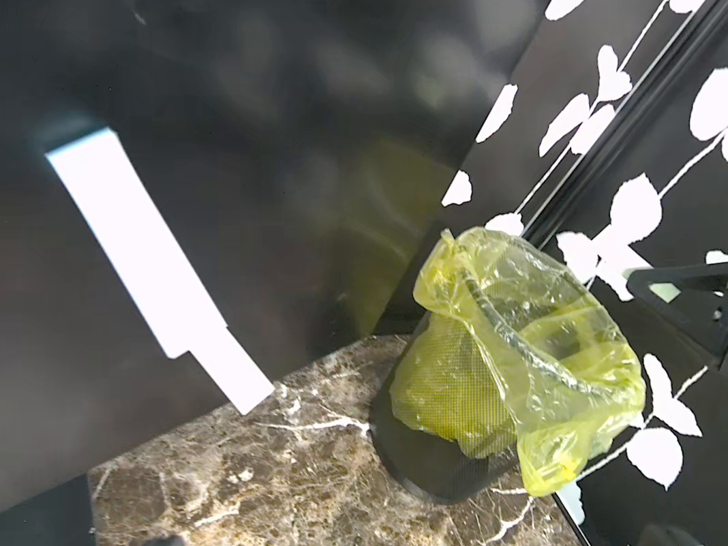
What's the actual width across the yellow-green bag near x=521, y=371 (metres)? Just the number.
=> 0.235
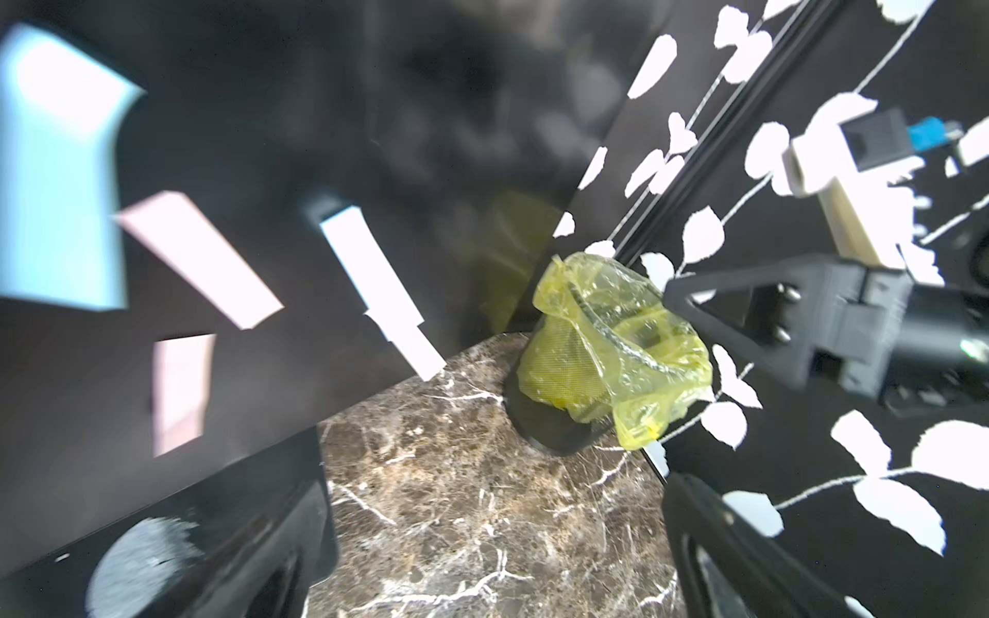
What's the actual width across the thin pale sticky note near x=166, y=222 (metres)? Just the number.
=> 0.025
